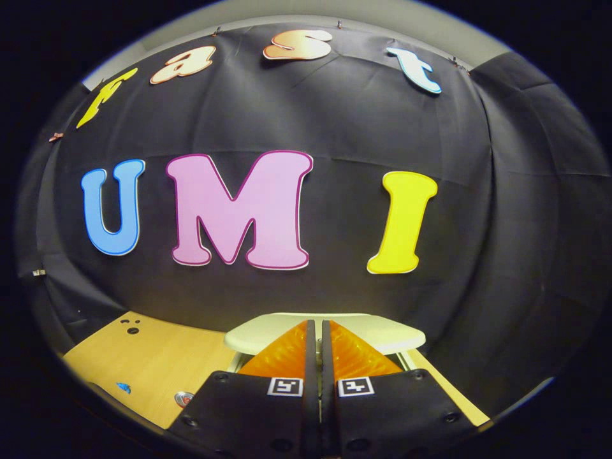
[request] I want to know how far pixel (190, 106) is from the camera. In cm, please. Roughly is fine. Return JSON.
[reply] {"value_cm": 36}
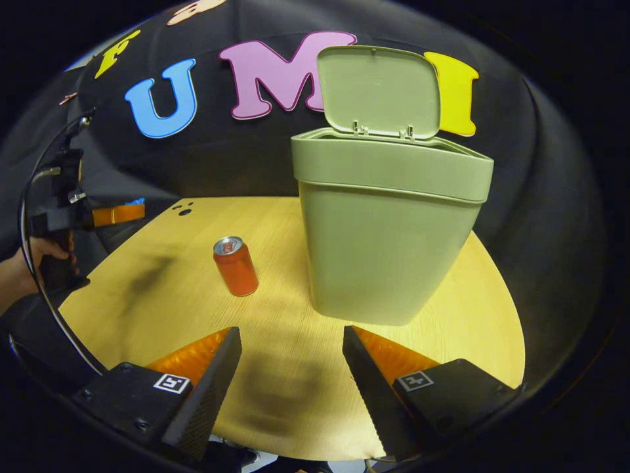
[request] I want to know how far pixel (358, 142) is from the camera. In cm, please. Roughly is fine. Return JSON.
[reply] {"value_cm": 14}
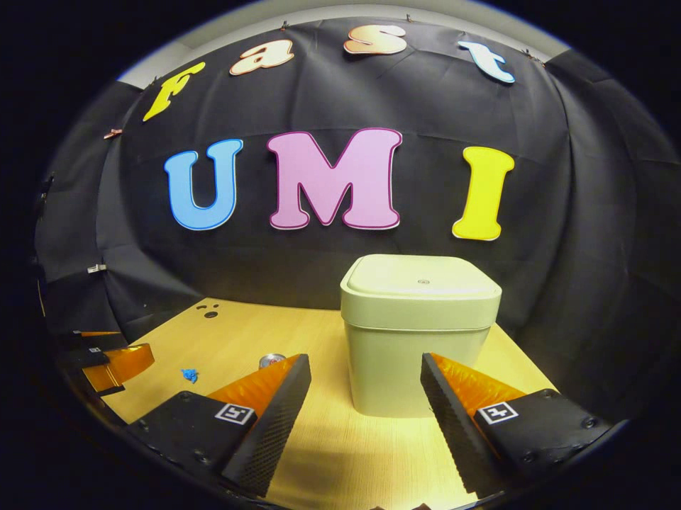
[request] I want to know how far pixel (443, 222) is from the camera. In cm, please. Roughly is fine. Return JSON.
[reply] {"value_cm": 57}
